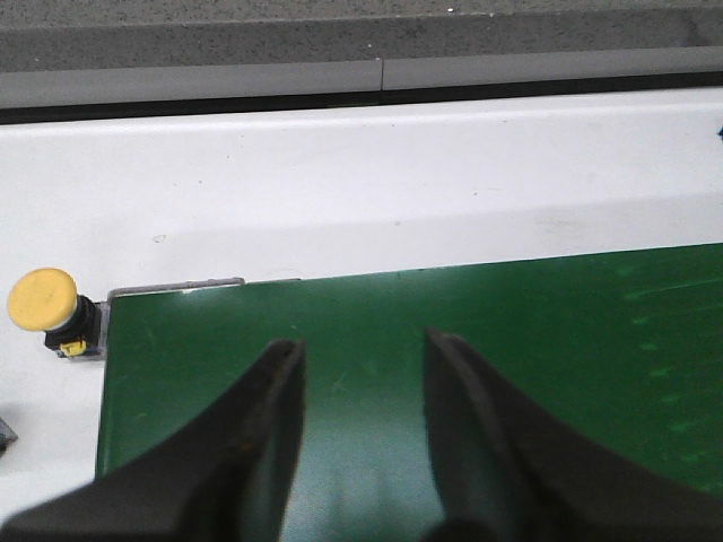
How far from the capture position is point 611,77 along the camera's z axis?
0.48 metres

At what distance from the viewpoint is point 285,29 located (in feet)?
1.30

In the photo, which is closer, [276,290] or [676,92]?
[276,290]

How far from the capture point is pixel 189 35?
39.5 centimetres

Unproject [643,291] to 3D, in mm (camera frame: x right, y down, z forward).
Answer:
(164, 25, 328)

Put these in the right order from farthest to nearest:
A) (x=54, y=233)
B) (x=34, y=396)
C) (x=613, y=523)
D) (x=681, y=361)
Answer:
(x=54, y=233)
(x=34, y=396)
(x=681, y=361)
(x=613, y=523)

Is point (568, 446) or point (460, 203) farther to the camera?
point (460, 203)

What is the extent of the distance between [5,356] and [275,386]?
0.36 meters

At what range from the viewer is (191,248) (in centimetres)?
41.4

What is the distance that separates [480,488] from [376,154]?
38.3 cm

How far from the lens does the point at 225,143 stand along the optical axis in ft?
1.50

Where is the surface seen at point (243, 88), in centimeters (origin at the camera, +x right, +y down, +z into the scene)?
(-9.7, -13.1, 45.8)

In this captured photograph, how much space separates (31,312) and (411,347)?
0.21m

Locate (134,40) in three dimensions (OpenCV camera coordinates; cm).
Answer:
(-16.0, -14.7, 39.6)

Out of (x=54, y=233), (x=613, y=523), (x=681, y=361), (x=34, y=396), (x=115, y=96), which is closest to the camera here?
(x=613, y=523)

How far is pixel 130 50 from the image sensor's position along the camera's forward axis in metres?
0.41

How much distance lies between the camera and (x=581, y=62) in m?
0.46

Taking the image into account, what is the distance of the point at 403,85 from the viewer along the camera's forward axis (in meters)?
0.47

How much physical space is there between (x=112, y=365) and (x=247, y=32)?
0.24m

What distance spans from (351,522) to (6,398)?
0.813ft

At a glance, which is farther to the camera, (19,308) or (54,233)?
(54,233)

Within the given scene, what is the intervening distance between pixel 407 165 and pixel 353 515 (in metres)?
0.27

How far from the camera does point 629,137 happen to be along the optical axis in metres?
0.46
